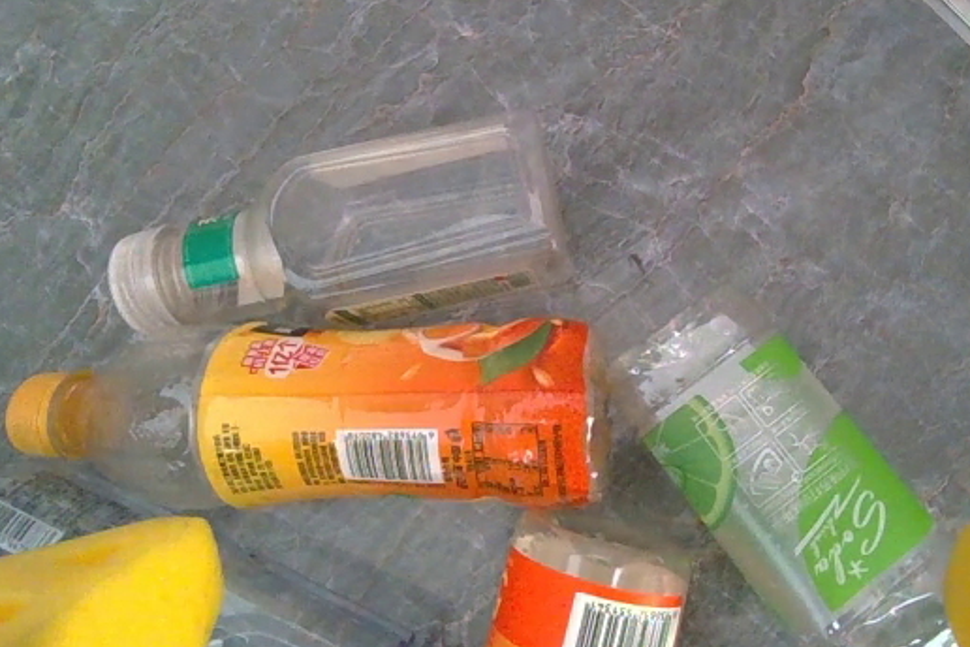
Query: Sweeping across the picture rightward, which of the yellow cap located at <40, 414> or the barcode gets touched last?
Result: the barcode
Query: Which is nearer the right edge of the frame, the yellow cap located at <40, 414> or the barcode?
Result: the barcode
